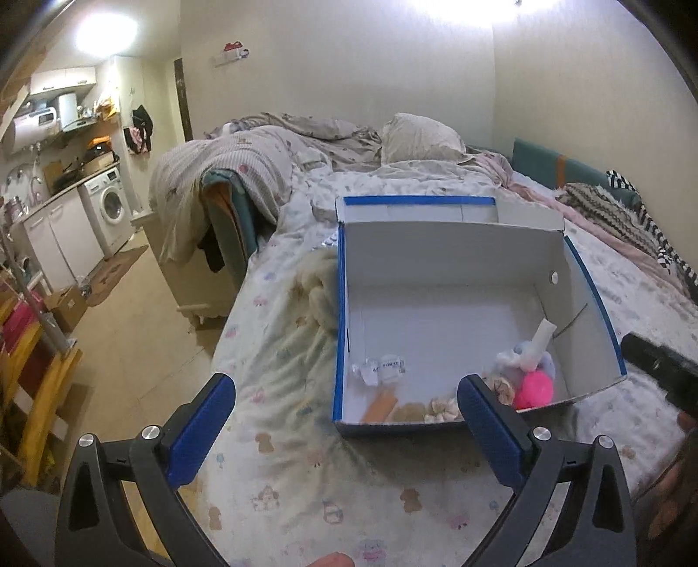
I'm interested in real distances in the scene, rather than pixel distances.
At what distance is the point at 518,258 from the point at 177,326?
132.1 centimetres

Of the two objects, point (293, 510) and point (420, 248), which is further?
point (420, 248)

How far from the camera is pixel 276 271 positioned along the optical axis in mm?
497

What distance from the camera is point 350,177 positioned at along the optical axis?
1.003m

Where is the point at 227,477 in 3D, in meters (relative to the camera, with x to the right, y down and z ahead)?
(-0.128, 0.195, 0.222)

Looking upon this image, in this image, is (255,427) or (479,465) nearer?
(479,465)

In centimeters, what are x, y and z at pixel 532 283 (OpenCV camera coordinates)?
(31.8, -2.3, 38.0)

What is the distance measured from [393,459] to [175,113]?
4.186m

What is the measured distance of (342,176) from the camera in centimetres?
100.2

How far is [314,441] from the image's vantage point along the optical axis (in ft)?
0.875

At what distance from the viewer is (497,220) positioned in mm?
505

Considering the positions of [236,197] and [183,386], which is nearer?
[236,197]

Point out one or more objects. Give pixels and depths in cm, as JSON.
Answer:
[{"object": "bed", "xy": [306, 480], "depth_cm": 23.2}]

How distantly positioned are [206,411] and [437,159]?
1.255 meters

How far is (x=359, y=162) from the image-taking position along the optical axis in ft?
4.004

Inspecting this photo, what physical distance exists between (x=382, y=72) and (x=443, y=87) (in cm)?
42.1

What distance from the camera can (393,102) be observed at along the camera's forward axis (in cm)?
135.7

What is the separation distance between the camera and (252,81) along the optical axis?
1.173 m
